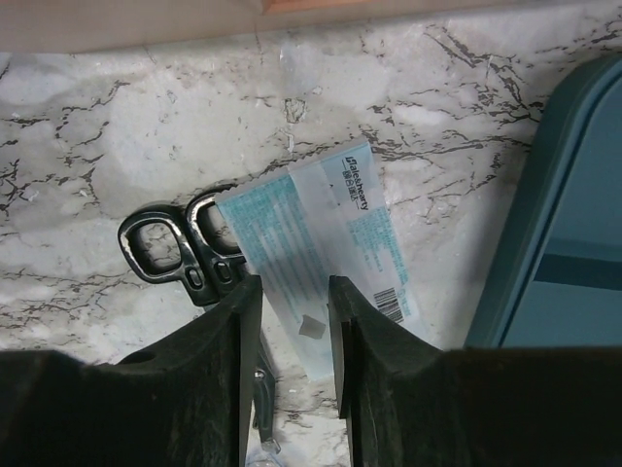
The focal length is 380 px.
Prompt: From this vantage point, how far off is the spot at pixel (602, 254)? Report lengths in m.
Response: 0.152 m.

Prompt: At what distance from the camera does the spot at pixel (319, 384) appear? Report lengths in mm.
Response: The camera is 188 mm from the spot at pixel (319, 384).

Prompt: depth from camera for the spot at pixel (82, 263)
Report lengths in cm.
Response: 16.6 cm or so.

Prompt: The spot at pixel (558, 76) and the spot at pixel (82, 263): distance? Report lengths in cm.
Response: Just about 19.8 cm.

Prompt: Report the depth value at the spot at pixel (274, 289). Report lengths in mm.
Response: I'd say 159 mm.

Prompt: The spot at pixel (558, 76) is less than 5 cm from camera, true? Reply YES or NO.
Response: NO

